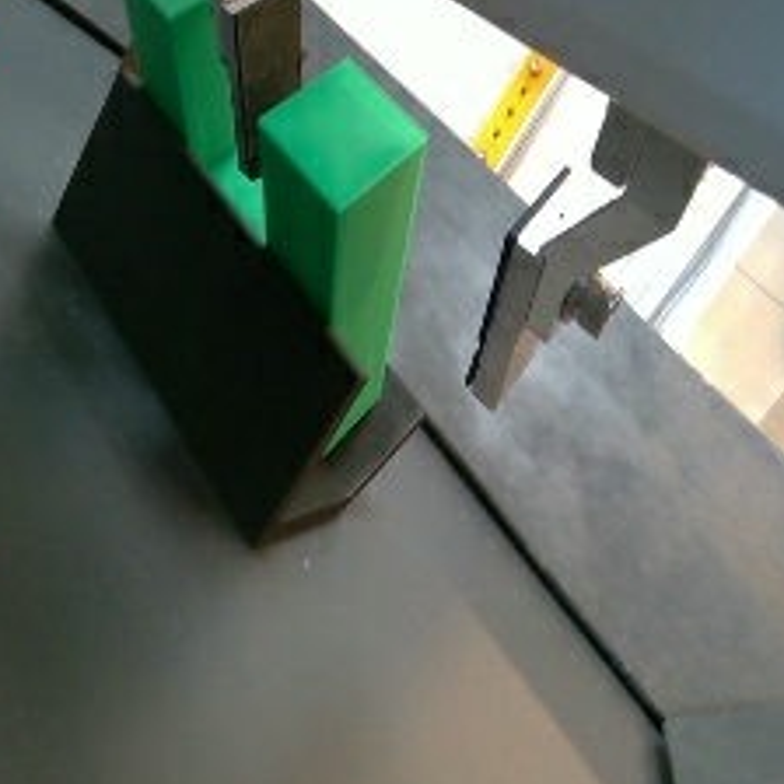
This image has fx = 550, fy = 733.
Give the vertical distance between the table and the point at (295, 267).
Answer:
around 5.2 centimetres
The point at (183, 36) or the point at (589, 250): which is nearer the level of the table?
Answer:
the point at (183, 36)
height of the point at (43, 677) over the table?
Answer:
around 0.0 centimetres
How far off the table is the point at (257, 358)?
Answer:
around 3.0 centimetres
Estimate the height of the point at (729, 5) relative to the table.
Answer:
around 11.4 centimetres
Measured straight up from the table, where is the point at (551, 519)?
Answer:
around 2.2 centimetres
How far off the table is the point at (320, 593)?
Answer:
around 0.0 centimetres
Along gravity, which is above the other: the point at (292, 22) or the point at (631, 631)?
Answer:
the point at (292, 22)
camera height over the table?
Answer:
around 8.1 centimetres
